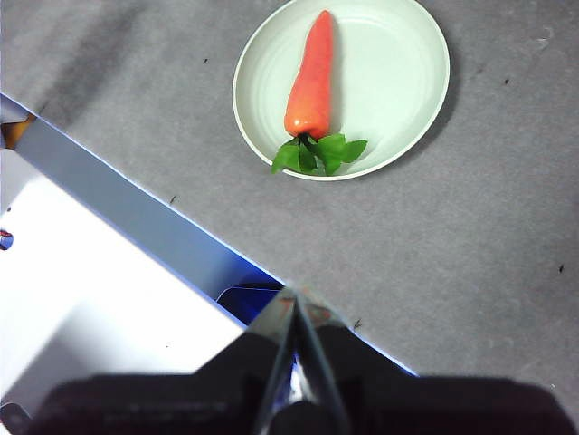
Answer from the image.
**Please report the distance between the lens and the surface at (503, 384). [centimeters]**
The surface at (503, 384) sits about 5.8 centimetres away.

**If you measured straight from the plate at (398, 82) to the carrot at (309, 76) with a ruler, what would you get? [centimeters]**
My estimate is 8.3 centimetres.

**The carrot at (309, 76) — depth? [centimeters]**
37.8 centimetres.

